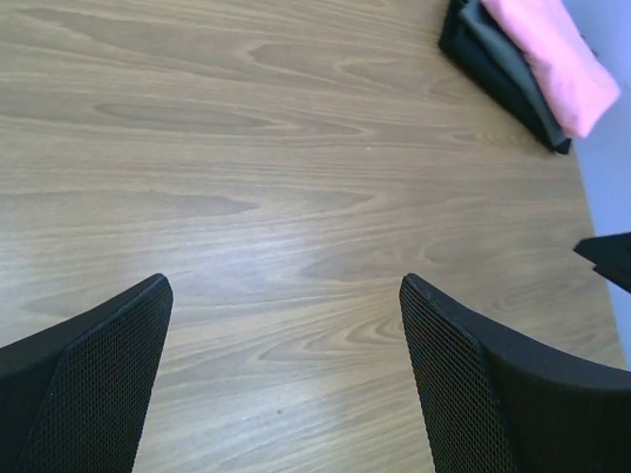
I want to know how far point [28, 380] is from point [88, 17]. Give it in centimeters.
37.4 centimeters.
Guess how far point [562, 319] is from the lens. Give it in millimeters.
619 millimeters.
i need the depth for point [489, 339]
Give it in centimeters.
9.2 centimeters.
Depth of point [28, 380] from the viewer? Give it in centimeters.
7.3 centimeters.
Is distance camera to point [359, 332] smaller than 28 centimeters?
No.
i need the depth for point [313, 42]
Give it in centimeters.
48.0 centimeters.
